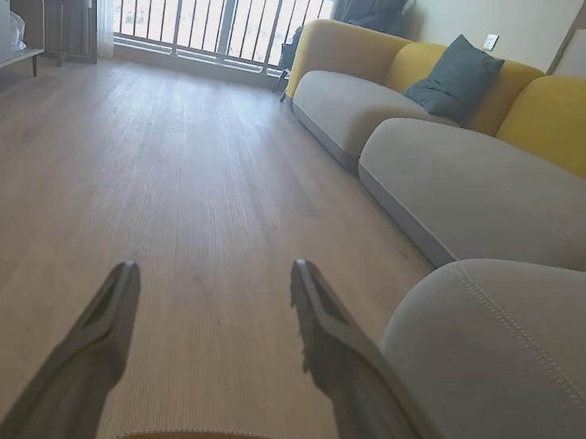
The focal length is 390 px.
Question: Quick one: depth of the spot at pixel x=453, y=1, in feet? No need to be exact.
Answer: 9 feet

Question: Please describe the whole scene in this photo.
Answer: The photo shows a bright room with a wooden floor, seen from between two dark gripper fingers. A sofa with grey seats and a yellow back runs along the right side, with a dark blue-green cushion on it. At the far end, daylight comes in through a window or balcony opening with railings.

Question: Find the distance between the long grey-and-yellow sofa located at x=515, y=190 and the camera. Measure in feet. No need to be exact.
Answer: 4 feet

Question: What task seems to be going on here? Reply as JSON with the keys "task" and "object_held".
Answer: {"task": "unclear; the open gripper is facing across the floor beside a sofa, perhaps moving through the room", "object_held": null}

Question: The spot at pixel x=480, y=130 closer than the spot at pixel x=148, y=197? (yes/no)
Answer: No

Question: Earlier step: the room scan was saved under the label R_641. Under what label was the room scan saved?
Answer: R_641

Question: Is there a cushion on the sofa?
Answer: Yes, there is.

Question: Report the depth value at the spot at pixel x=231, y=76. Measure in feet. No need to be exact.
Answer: 11 feet

